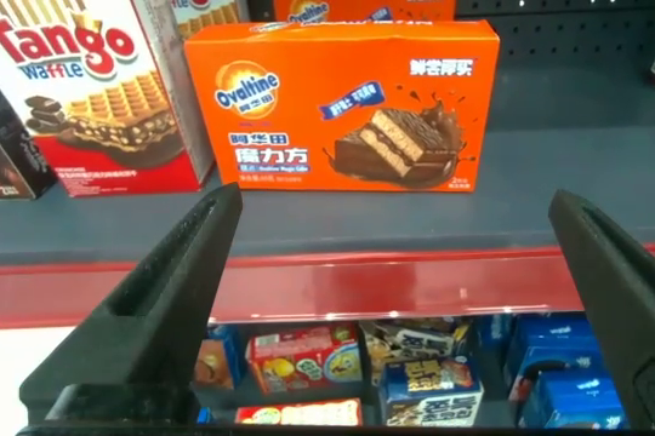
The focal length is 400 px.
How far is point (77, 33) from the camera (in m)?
0.196
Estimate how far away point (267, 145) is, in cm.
23.7
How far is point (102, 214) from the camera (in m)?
0.242
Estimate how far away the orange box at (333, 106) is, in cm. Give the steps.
True size ~ 16.2 cm
Edge pixels: (201, 106), (488, 106)
Size in the image = 488 - 201 = 287 px
Depth = focal length * true size / size in the image = 400 * 16.2 / 287 = 22.6 cm
